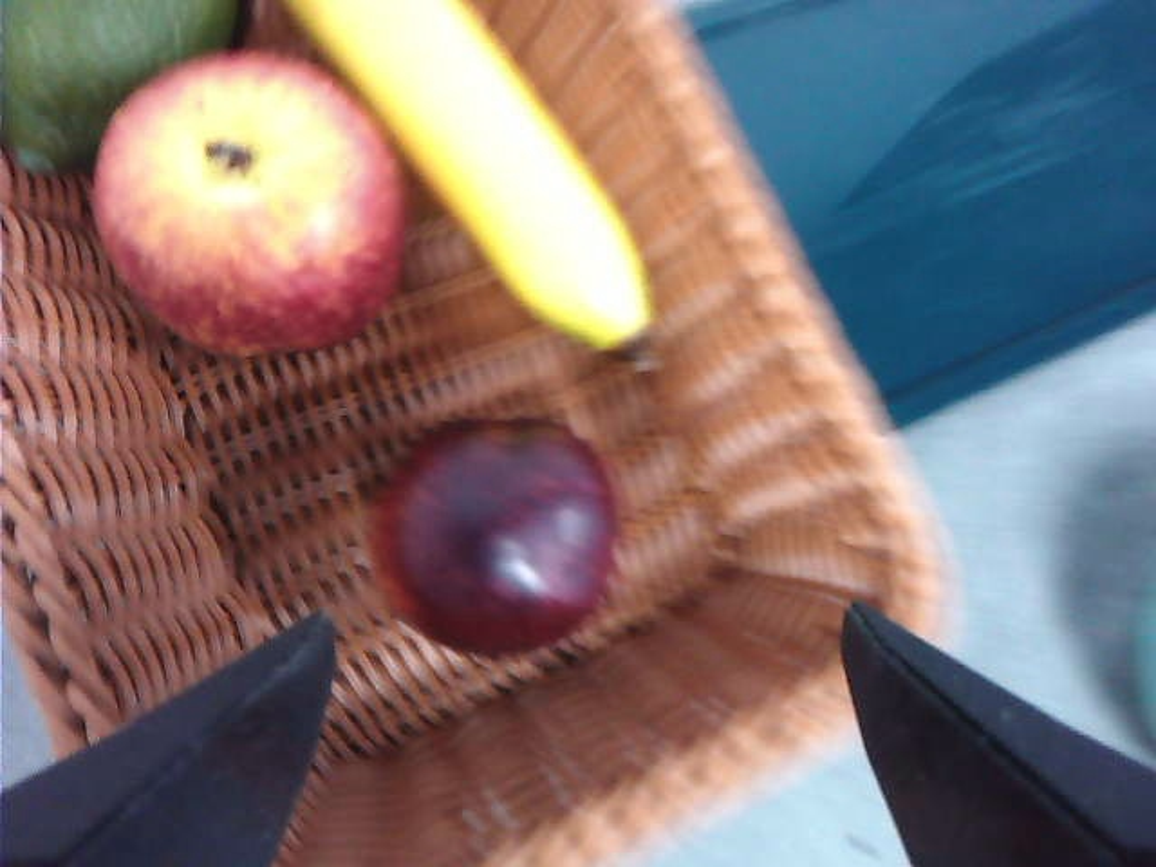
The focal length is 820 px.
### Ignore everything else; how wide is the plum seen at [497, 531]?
Just about 0.056 m.

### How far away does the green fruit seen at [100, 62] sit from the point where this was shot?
Somewhere near 0.197 m.

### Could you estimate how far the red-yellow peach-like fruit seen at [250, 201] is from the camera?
Roughly 0.177 m.

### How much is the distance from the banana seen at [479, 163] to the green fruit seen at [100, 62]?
Approximately 0.092 m.

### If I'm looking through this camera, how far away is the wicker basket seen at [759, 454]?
It's about 0.228 m away.

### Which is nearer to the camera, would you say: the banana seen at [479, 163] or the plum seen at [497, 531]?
The plum is closer.

